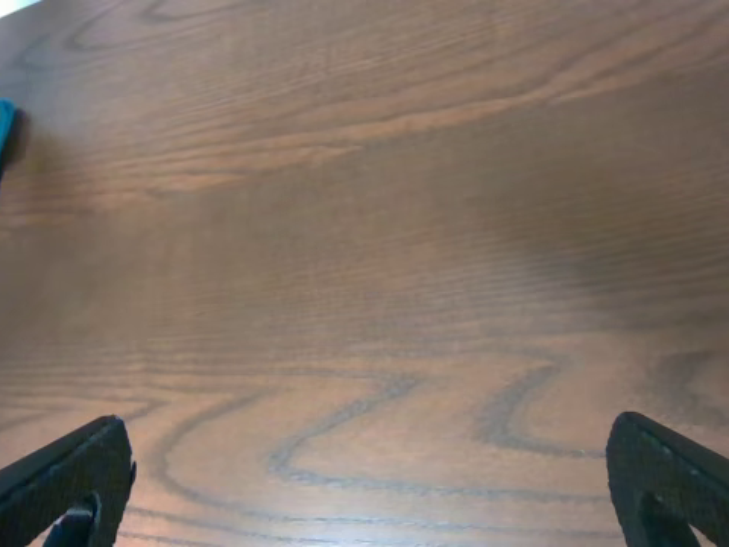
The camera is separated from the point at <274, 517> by 30.8 cm.
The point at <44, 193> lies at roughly 49.0 cm from the camera.
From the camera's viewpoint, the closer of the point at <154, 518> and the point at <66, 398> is the point at <154, 518>.
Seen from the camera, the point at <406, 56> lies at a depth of 39.4 cm.
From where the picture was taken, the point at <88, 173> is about 47.7 cm away.
